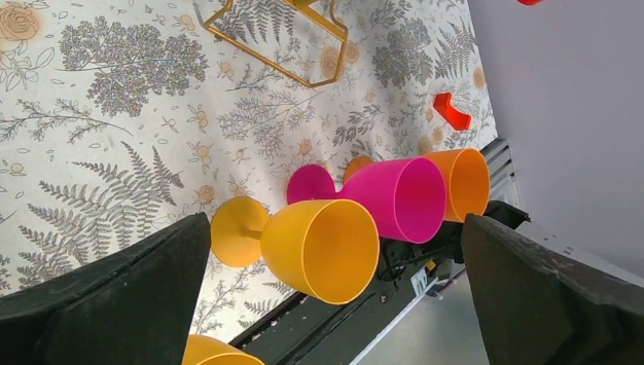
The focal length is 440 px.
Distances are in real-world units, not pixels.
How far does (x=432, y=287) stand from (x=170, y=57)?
1.685ft

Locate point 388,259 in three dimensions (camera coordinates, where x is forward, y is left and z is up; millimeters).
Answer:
(628, -95, -109)

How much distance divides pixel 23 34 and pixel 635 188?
87.8cm

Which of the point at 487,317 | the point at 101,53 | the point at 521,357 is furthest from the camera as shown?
the point at 101,53

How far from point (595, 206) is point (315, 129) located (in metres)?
0.583

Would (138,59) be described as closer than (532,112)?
Yes

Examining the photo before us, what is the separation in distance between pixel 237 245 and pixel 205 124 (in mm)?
131

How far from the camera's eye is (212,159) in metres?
0.464

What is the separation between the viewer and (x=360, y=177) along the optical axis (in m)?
0.446

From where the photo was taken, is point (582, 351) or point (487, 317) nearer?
point (582, 351)

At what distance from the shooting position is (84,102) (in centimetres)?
38.7

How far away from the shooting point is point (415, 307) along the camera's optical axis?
2.224 ft

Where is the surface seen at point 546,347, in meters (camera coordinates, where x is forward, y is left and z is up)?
(0.087, -0.045, -0.033)

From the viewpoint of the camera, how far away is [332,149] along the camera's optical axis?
0.573m

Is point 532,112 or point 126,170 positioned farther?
point 532,112

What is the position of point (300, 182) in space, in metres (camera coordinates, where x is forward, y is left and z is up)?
(0.536, 0.025, 0.000)

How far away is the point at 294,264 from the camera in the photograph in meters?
0.338

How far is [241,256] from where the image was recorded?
48.4 cm

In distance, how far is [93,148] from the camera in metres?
0.392

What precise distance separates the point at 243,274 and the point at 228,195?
8.7cm

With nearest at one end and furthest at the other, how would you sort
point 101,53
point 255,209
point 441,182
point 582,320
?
point 582,320, point 101,53, point 441,182, point 255,209

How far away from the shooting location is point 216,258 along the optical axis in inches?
18.44

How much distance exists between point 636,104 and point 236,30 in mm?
636
